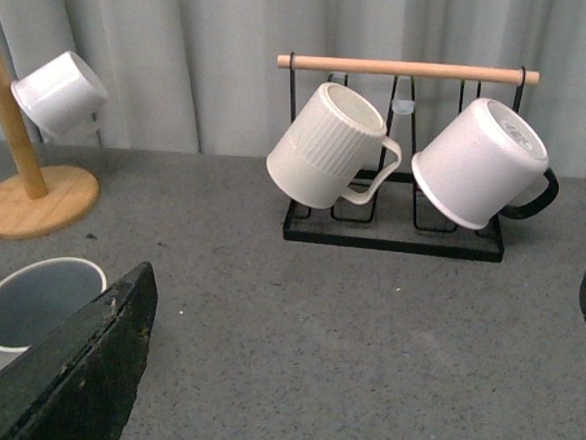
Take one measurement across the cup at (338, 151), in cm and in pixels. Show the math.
Actual size ≈ 11.4 cm
Opposite edges: (300, 203), (373, 107)
Apparent size = √((373 − 300)² + (203 − 107)²) = 121 px
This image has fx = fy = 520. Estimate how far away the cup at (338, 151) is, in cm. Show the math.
Depth = focal length × actual size ÷ apparent size = 520 × 11.4 ÷ 121 = 49.0 cm
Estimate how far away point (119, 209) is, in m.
0.588
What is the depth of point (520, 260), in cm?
51.6
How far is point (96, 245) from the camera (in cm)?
53.4
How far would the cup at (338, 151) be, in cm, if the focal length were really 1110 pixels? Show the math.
Depth = focal length × actual size ÷ apparent size = 1110 × 11.4 ÷ 121 = 104.6 cm
